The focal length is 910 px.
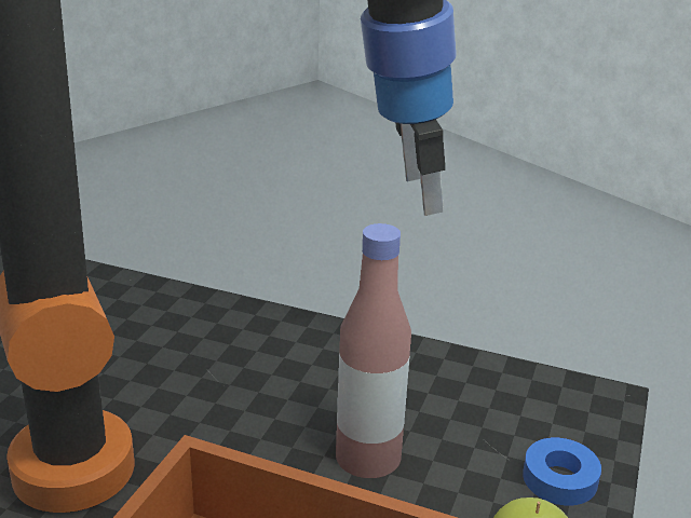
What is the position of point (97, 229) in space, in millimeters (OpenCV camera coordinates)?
(-764, -92, 2853)

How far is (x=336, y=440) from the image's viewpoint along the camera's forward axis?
827 mm

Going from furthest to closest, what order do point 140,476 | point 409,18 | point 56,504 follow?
point 140,476 → point 56,504 → point 409,18

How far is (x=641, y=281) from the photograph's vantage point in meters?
2.686

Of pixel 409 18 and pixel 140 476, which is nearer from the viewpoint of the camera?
pixel 409 18

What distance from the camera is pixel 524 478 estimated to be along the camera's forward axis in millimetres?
813

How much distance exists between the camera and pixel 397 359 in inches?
29.72

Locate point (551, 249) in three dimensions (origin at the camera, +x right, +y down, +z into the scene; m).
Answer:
(0.642, -0.029, 2.836)

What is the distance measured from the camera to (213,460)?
726mm

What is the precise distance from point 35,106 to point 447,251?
2.248 metres

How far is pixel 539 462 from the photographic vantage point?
2.647ft

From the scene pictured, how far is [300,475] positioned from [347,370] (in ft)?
0.334

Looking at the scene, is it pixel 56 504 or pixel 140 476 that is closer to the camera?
pixel 56 504

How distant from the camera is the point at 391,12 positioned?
70.6cm

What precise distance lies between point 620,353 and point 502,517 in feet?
5.775

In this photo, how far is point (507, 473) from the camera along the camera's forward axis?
0.821 meters

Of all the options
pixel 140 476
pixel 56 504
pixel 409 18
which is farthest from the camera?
pixel 140 476

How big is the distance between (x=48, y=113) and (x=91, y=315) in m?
0.157

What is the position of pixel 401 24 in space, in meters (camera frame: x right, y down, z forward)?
(0.043, -0.182, 0.708)

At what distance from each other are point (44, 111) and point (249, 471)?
12.12 inches

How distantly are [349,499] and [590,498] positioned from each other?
23.8cm

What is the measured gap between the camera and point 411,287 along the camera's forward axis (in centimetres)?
261.1
